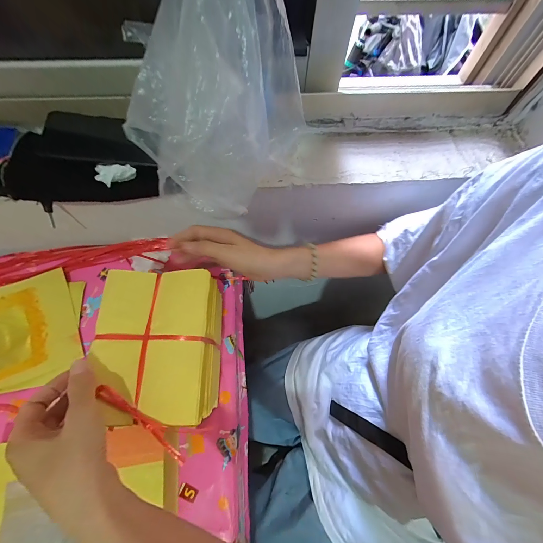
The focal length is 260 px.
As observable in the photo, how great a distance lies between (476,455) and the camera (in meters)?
0.19

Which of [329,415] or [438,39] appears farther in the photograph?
[438,39]

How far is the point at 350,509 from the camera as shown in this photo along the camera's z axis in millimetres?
422

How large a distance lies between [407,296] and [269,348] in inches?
33.06

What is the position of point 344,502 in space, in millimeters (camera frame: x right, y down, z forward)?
(121, 380, 430)

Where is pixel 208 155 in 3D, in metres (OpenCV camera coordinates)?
(-0.063, -0.116, 0.260)

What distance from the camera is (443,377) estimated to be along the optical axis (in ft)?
0.72

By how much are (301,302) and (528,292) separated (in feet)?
2.34

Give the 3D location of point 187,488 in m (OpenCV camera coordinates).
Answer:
(-0.108, 0.279, 0.335)

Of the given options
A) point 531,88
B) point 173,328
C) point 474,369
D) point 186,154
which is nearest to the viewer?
point 474,369

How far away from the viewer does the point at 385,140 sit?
1.363 ft

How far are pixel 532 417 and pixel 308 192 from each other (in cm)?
32.8

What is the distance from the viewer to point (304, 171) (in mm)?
388

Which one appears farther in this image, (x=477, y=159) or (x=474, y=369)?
(x=477, y=159)

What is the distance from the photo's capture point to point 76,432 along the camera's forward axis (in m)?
0.20

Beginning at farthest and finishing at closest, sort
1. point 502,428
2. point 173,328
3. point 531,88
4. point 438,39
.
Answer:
point 438,39 → point 531,88 → point 173,328 → point 502,428

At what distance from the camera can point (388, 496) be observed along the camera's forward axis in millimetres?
367

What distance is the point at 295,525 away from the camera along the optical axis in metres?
0.45

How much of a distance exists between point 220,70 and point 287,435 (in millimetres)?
608

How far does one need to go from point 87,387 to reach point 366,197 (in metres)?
0.43

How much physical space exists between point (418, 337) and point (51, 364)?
49.5 centimetres

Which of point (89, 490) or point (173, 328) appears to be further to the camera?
point (173, 328)

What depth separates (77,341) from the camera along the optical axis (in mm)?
403
